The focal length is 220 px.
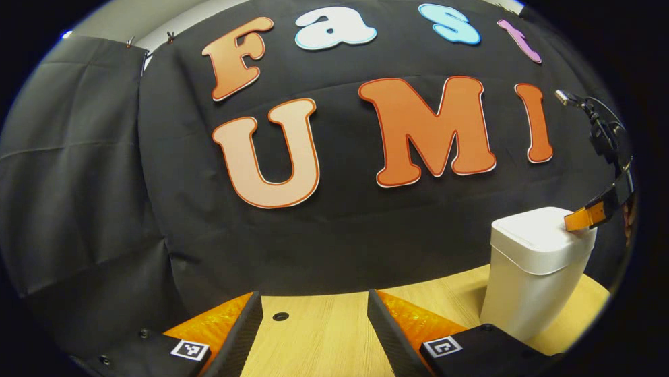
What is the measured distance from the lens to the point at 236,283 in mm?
657

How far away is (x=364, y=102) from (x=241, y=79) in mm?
400

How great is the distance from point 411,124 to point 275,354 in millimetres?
763

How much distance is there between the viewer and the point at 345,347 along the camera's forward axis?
37.9 cm

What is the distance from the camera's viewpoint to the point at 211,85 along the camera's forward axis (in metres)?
0.575

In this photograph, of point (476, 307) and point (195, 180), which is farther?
point (195, 180)

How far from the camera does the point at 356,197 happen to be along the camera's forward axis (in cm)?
57.4

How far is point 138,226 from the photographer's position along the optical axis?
52.0cm

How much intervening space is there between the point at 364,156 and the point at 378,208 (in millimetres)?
161

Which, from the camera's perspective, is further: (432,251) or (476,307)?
(432,251)

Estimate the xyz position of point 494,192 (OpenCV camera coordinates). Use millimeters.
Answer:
(494, 6, 524)

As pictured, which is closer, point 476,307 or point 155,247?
point 476,307

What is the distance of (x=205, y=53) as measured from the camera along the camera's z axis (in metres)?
0.559

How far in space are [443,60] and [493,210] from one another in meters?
0.541

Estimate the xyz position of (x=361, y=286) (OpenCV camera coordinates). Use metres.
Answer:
(0.095, 0.361, 0.626)

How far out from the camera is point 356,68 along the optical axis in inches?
20.31

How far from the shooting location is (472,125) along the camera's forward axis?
19.75 inches
